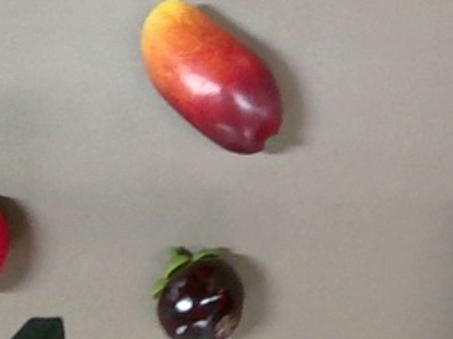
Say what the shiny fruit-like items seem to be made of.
Glossy plastic, by the look of it

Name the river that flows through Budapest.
The Danube flows through Budapest.

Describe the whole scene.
Several fruit-like objects sit on a plain grey-beige surface, casting soft shadows. A glossy oblong one that fades from yellow to deep red is near the top, and a round dark one with green leaves is near the bottom. Part of a red object shows at the left edge, with a dark shape in the lower left corner.

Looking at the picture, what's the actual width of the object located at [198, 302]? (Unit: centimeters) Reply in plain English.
Looks like 6.0cm.

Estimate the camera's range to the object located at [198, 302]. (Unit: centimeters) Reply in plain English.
It's 45.3cm away.

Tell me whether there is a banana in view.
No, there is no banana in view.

